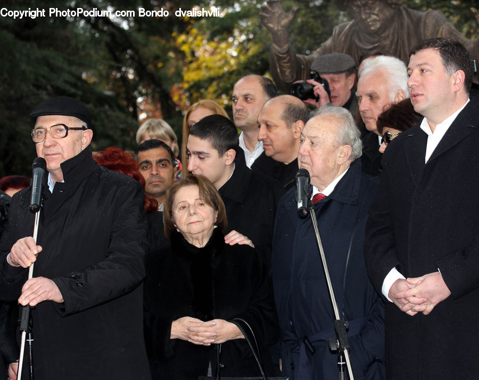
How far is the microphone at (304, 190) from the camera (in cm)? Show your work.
Edge pixels: (302, 168), (305, 218)
Physical size across the view ≈ 22.5 cm
Apparent size = sqrt((305 - 302)^2 + (218 - 168)^2) = 50 px
Focal length ≈ 640 px
Distance = focal length * physical size / apparent size = 640 * 22.5 / 50 = 288.0 cm
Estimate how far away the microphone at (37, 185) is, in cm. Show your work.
Edge pixels: (39, 157), (35, 213)
Physical size across the view ≈ 27.0 cm
Apparent size = sqrt((39 - 35)^2 + (213 - 157)^2) = 56 px
Distance = focal length * physical size / apparent size = 640 * 27.0 / 56 = 308.6 cm
